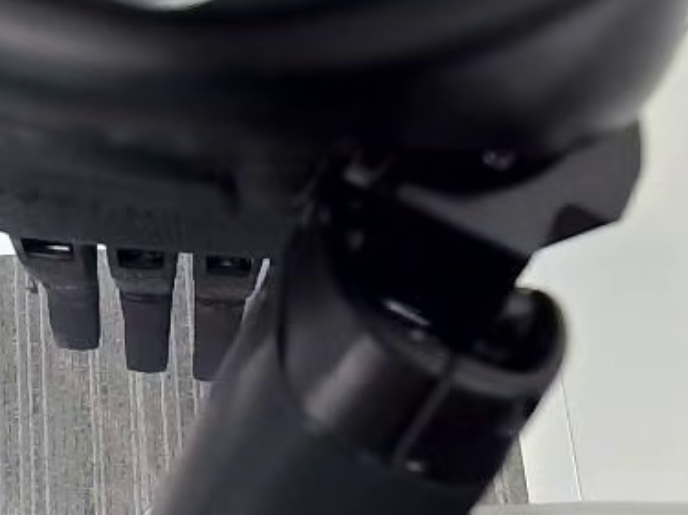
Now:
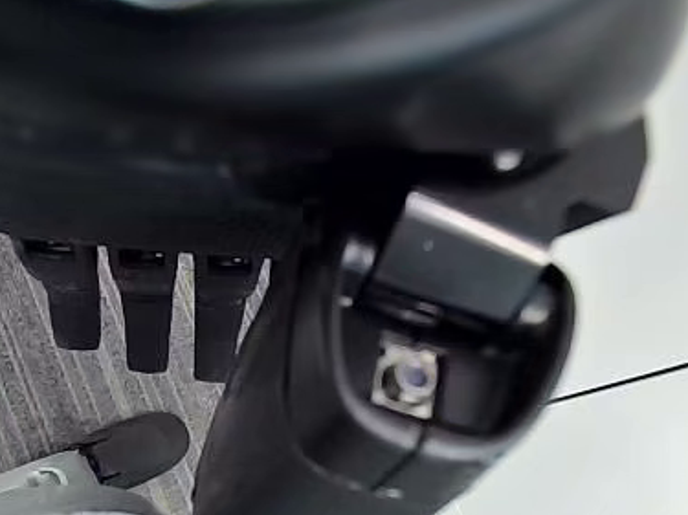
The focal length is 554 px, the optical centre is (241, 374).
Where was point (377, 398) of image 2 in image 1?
moved
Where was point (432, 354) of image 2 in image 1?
moved
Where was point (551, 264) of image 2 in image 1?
on the gripper
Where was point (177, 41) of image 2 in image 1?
on the gripper
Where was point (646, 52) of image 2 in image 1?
on the gripper
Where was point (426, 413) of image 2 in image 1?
moved
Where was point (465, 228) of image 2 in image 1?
moved
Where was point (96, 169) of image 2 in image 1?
on the gripper
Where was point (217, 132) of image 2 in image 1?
on the gripper
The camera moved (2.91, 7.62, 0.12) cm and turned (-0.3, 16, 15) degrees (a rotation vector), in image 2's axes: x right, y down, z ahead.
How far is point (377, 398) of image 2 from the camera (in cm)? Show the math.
In image 1: it moved, so can't triangulate
Estimated depth ≈ 5.3 cm
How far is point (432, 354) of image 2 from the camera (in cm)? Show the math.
In image 1: it moved, so can't triangulate
Estimated depth ≈ 5.3 cm
